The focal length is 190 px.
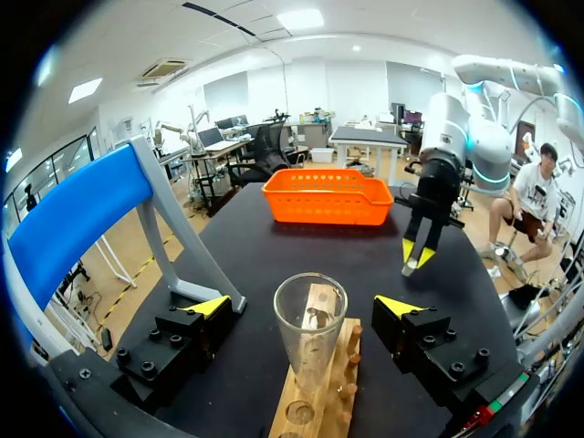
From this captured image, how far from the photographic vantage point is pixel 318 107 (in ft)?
13.832

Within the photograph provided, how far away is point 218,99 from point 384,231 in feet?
20.652

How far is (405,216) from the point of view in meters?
0.451

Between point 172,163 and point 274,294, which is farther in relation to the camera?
point 172,163

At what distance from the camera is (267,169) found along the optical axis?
158.4cm

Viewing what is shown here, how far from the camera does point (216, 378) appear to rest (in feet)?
0.584

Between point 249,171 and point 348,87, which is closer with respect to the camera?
point 249,171

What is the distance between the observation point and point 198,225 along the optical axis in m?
1.999

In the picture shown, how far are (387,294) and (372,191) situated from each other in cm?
31.2

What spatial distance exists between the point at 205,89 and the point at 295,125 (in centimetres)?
376.1

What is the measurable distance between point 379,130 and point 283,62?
12.146ft

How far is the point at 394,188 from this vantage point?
1.954 ft

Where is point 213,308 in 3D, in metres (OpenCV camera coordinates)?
(-0.050, 0.046, 0.096)

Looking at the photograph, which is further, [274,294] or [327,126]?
[327,126]

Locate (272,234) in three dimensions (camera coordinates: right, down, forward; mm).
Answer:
(-63, 13, 431)

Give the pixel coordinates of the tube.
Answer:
[310,333]

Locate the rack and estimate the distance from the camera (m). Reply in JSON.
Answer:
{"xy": [321, 392], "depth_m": 0.155}

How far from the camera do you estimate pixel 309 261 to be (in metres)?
0.354

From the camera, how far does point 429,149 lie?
26.7 cm
